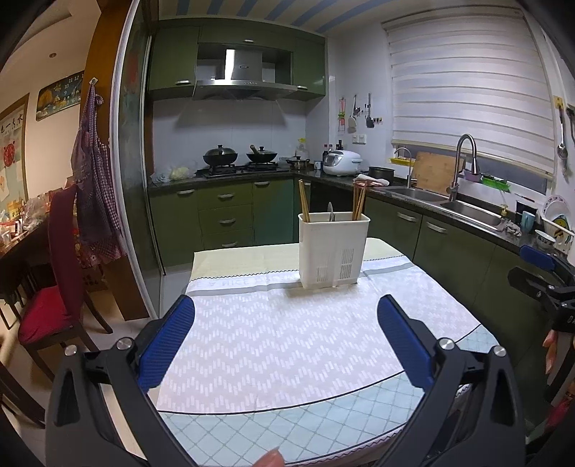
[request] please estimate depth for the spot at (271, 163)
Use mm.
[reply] ~2133mm.
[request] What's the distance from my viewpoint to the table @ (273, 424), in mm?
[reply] ~202mm.
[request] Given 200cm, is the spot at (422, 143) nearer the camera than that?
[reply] Yes.
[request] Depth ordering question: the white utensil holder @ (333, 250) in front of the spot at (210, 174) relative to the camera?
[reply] Yes.
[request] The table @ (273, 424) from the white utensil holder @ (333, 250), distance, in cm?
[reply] ~34.0cm.
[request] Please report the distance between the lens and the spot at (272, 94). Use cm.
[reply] ~189.1cm.
